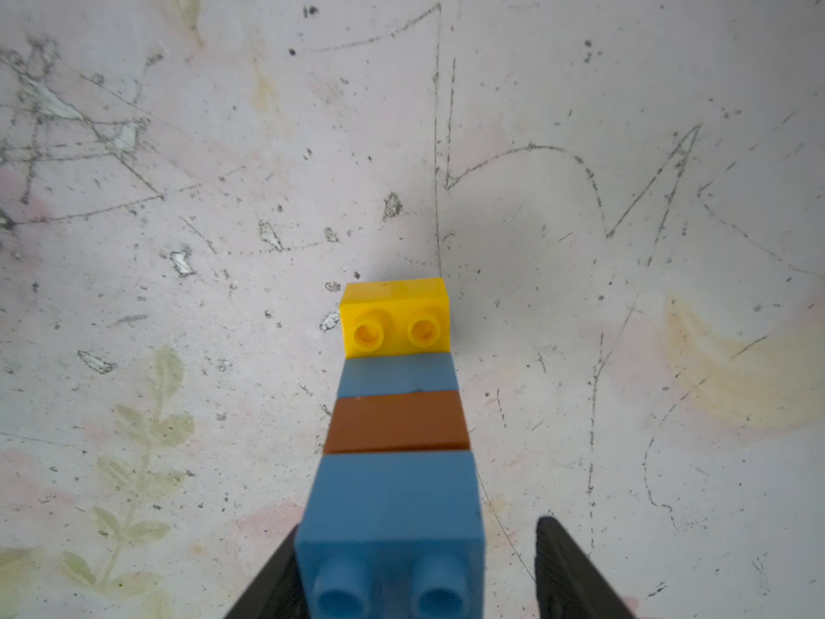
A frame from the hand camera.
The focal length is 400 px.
The Euclidean distance from the gripper fingertips to the brown brick at (420, 420) is 29 millimeters.
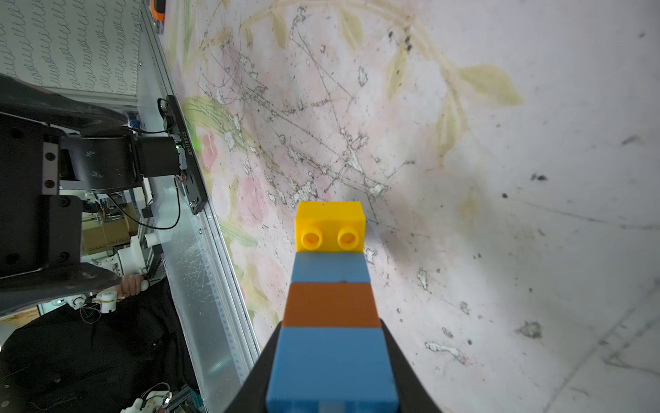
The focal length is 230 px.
The Euclidean distance from the gripper fingertips to the long blue brick at (331, 374) is 33 millimeters.
